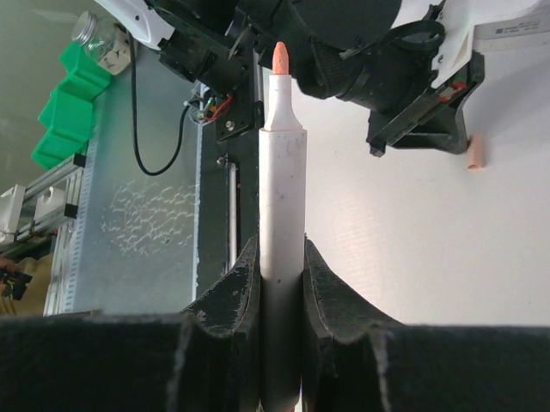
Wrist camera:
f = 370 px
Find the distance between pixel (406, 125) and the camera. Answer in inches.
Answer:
Somewhere near 10.5 inches.
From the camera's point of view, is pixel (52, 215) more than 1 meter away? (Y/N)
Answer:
N
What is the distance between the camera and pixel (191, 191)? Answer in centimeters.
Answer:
Around 56.9 centimeters.
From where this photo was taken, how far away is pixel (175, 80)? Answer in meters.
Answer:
Estimated at 0.696 meters.
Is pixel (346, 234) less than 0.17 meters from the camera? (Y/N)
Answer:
N
